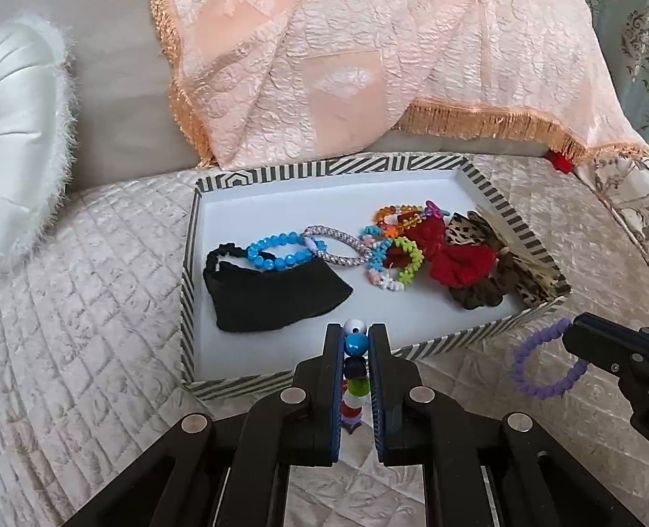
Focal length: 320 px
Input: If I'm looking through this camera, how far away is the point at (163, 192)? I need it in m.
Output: 0.381 meters
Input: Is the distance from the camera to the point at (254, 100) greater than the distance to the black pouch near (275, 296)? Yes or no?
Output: Yes
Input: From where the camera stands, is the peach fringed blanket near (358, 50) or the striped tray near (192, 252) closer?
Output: The striped tray
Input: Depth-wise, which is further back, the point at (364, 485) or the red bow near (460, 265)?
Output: The red bow near (460, 265)
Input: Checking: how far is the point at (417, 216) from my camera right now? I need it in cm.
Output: 30.0 centimeters
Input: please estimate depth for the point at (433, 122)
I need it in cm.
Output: 40.1 centimeters
